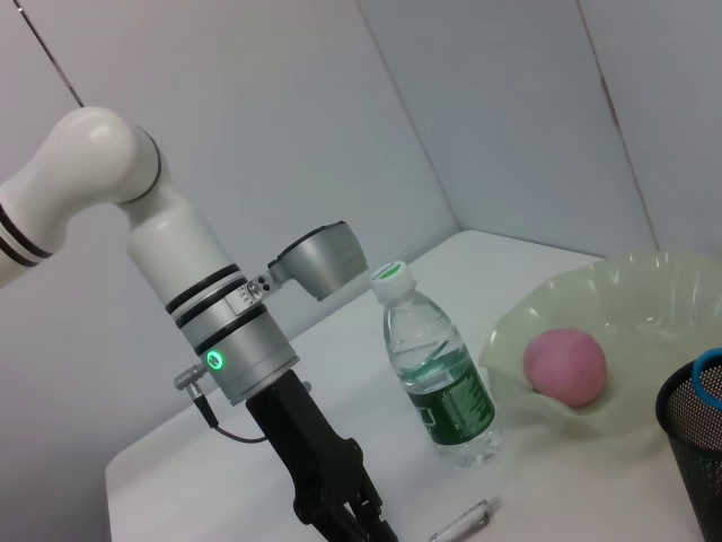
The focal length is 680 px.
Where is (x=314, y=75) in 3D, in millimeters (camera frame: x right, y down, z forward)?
(-72, -262, 908)

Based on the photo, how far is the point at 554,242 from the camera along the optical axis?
0.828 meters

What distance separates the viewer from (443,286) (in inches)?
34.75

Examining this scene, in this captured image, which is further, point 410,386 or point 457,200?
point 457,200

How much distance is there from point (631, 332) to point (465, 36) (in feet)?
1.193

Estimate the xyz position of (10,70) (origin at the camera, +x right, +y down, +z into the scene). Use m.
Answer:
(-0.402, -0.228, 0.775)

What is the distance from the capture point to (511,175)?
82.6cm

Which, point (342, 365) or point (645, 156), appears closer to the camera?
point (645, 156)

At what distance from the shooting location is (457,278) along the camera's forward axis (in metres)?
0.884

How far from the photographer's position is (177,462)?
2.599 ft

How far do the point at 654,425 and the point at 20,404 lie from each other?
0.724m

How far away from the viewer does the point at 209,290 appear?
1.459 ft

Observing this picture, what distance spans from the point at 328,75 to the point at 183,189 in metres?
0.245

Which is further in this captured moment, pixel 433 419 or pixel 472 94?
pixel 472 94

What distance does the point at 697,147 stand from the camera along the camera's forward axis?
56.0 cm

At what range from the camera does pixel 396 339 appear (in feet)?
1.732

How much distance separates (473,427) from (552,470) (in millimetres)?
66

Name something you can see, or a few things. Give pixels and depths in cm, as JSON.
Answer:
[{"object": "pen", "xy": [463, 522], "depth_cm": 50.0}]
